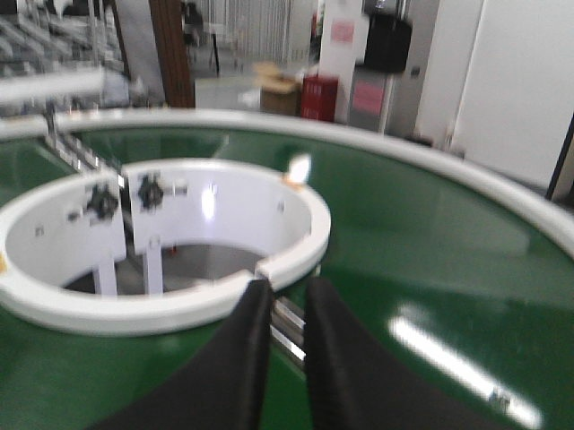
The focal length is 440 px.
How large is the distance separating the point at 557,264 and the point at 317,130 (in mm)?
914

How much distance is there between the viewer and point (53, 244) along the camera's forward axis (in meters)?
0.919

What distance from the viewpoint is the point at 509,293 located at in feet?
2.582

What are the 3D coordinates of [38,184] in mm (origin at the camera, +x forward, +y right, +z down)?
(1064, -589, -39)

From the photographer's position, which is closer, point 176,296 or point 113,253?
point 176,296

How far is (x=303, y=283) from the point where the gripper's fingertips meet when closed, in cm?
65.7

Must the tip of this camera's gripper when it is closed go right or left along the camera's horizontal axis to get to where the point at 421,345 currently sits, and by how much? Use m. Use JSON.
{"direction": "right", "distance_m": 0.199}

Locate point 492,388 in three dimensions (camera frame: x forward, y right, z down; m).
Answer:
(0.591, 0.272, 0.249)

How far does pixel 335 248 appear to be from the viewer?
889mm

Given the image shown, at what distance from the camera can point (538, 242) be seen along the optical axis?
969 mm

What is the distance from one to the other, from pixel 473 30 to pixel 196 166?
9.629ft

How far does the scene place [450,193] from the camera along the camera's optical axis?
3.919 ft

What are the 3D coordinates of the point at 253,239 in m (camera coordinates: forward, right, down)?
(1.162, -0.086, 0.103)

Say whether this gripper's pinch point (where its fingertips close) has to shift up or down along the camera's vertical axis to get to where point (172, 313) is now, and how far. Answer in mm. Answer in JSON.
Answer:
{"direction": "down", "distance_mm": 128}

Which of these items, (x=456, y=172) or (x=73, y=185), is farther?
(x=456, y=172)

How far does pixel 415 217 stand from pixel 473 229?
128mm

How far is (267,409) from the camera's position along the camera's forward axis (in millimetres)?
531

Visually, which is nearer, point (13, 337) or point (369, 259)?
point (13, 337)

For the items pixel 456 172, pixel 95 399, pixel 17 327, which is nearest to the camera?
pixel 95 399

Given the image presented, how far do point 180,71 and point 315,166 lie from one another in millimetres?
1002

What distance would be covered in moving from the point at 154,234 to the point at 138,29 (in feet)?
4.227

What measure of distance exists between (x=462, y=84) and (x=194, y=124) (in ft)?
8.473

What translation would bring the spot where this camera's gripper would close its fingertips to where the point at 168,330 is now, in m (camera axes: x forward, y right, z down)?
(0.510, -0.167, 0.154)

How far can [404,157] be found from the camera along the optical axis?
1.421 m

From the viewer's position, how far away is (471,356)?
63.8cm

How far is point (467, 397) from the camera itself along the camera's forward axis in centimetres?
57.4

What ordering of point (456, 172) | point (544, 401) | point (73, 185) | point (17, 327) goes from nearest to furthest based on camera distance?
1. point (544, 401)
2. point (17, 327)
3. point (73, 185)
4. point (456, 172)
